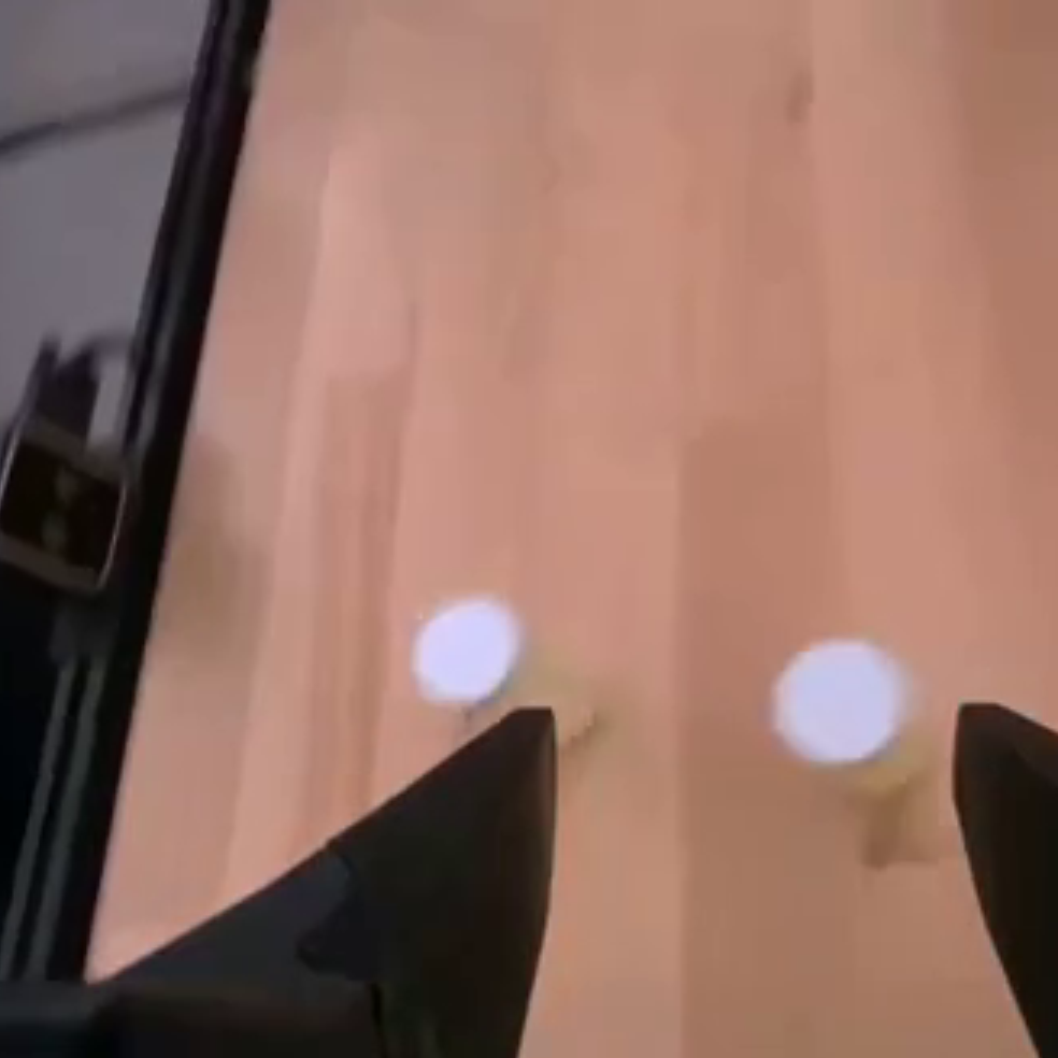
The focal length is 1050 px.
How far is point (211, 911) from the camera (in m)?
0.314
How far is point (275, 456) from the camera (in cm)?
37.7
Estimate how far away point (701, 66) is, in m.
0.389
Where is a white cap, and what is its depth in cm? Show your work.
Location: (843, 691)
Edges: (775, 701), (908, 701)
Apparent size = 908 − 775 = 133 px
True size ≈ 2.7 cm
Depth = focal length × true size ÷ apparent size = 1050 × 2.7 ÷ 133 = 21.3 cm
